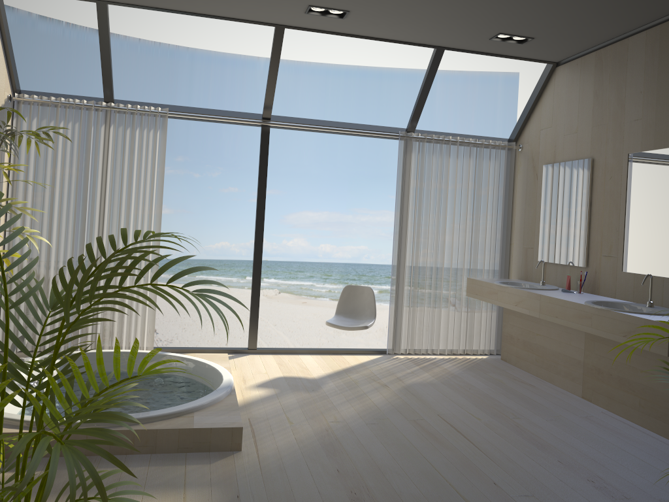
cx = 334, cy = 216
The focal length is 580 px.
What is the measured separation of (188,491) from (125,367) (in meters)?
2.01

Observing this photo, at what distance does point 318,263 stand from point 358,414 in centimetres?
1195

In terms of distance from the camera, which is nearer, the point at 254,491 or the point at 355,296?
the point at 254,491

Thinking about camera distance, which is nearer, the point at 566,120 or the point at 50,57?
the point at 566,120

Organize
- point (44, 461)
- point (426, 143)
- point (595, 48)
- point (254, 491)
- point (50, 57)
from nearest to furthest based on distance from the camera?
point (254, 491) < point (44, 461) < point (595, 48) < point (426, 143) < point (50, 57)

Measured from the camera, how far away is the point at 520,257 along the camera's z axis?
18.2ft

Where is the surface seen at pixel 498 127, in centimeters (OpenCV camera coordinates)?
(441, -239, 1551)

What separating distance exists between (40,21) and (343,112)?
7570mm

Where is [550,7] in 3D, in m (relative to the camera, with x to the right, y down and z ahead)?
(1.46, -1.41, 3.92)

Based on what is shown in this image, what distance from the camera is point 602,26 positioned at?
4.21 metres

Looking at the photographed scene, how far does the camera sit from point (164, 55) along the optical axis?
1471cm

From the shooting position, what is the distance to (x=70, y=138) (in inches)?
188

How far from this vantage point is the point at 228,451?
2992 millimetres

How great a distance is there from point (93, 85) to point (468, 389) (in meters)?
12.5

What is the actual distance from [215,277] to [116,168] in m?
10.6

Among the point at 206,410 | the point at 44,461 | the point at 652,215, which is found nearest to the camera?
the point at 44,461

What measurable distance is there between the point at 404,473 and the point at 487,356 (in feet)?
9.93

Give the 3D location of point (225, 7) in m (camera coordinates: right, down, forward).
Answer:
(-0.80, -1.54, 4.27)

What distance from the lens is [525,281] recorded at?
5.40m

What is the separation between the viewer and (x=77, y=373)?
137 centimetres

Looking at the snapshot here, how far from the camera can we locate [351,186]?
15692mm

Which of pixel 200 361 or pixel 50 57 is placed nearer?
pixel 200 361

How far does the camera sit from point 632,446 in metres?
3.42
